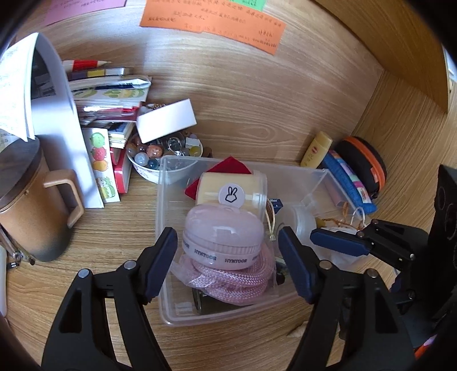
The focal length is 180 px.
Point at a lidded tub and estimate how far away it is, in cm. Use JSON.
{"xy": [231, 187], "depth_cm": 13.3}
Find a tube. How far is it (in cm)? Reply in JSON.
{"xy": [317, 148], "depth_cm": 34.4}
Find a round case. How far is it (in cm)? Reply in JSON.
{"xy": [223, 237], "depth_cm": 10.6}
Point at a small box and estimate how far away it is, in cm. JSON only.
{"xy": [165, 120], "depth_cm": 18.6}
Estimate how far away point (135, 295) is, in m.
0.053
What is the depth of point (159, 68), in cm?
19.4
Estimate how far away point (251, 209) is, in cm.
15.7
